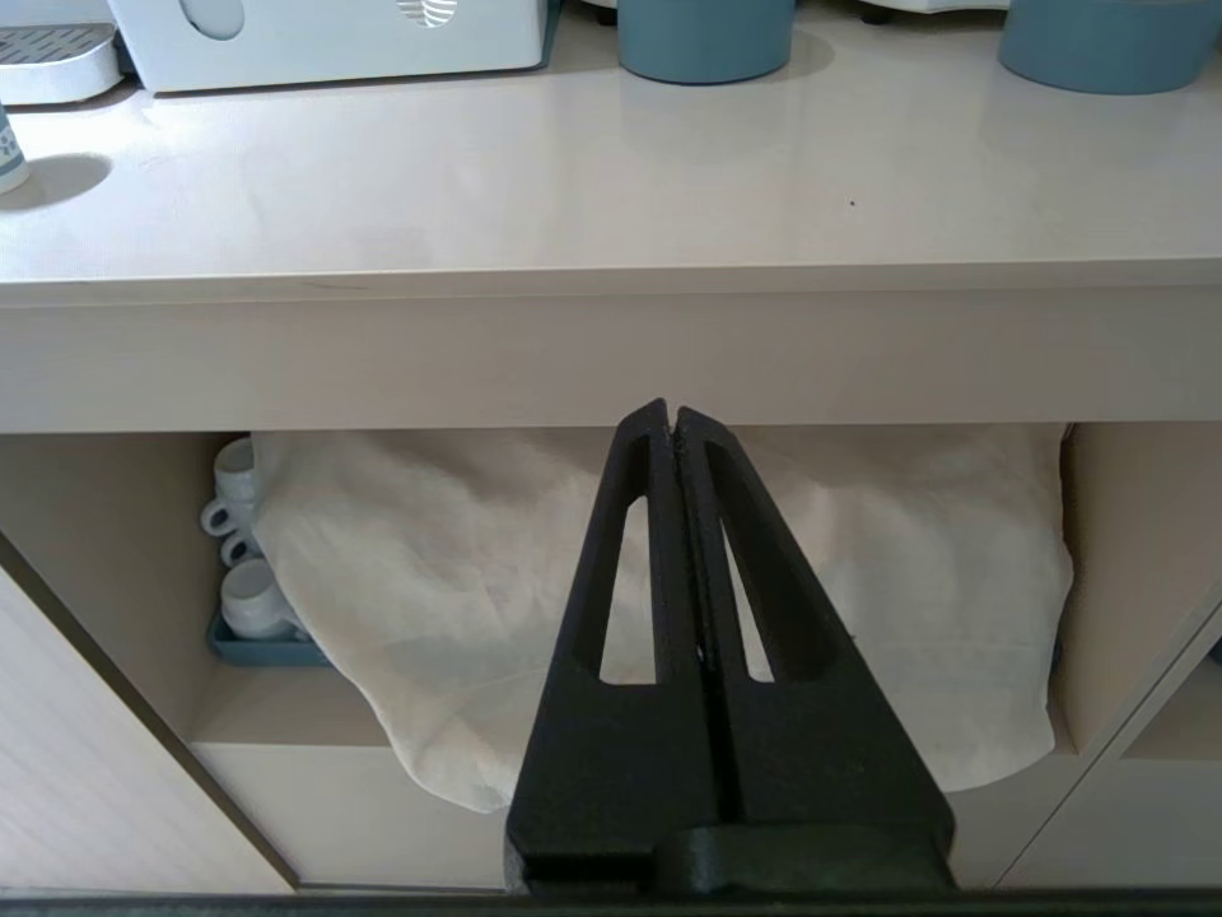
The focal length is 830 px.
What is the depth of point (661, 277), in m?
0.386
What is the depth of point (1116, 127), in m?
0.464
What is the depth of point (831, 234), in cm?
39.5
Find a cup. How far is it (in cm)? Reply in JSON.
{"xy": [257, 613], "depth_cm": 77.3}
